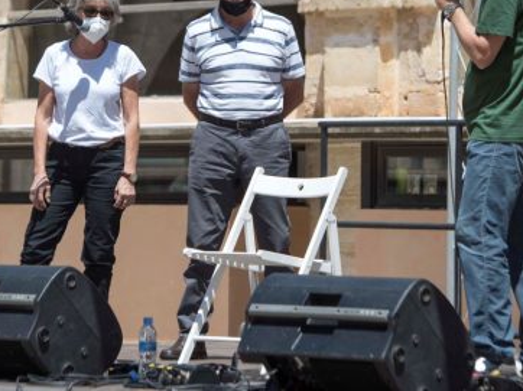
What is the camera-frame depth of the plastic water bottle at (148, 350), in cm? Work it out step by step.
Edge pixels: (145, 316), (145, 377)
True size across the line of sight: about 26.9 cm
Apparent size = 377 - 316 = 61 px
Focal length: about 3780 px
Distance = focal length * true size / apparent size = 3780 * 26.9 / 61 = 1666.9 cm
